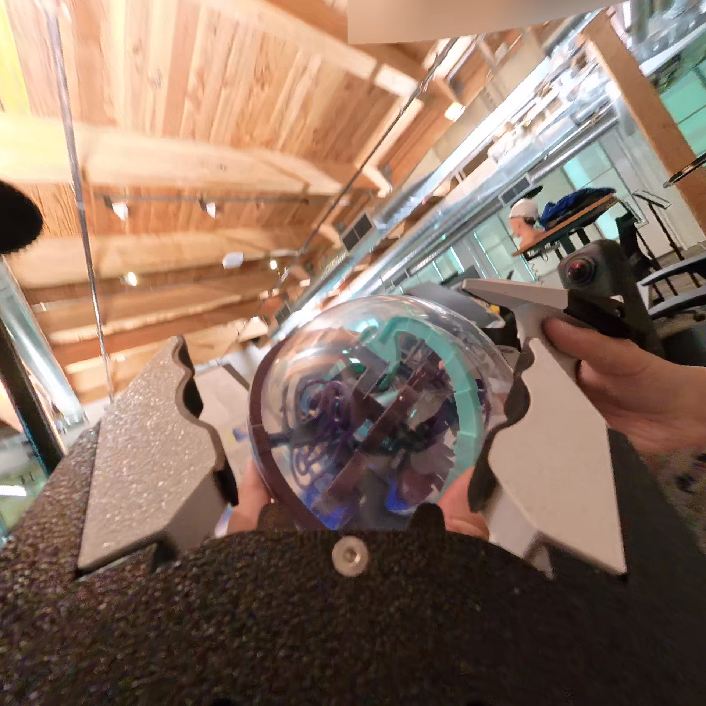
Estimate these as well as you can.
measured depth of the point at (55, 291): 3.5 metres
direct distance the point at (428, 62)–the point at (202, 428): 4.4 metres
lens-to-point at (428, 62) distance: 3.1 metres
farther one between the point at (705, 79) and the point at (252, 516): The point at (705, 79)
the point at (66, 405) depth value: 4.6 metres
straight-line distance the point at (66, 405) to the point at (141, 441): 6.3 metres
